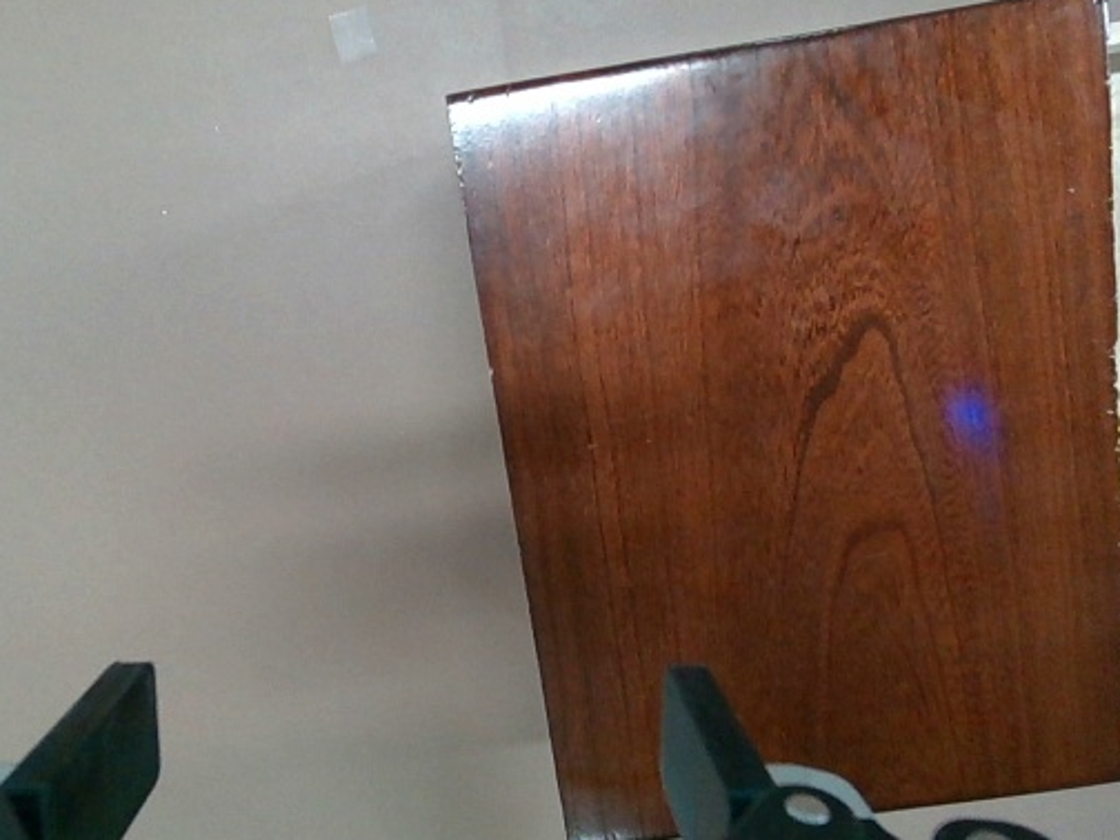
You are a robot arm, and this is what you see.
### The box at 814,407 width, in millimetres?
About 251 mm.

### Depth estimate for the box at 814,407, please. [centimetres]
About 35.4 cm.

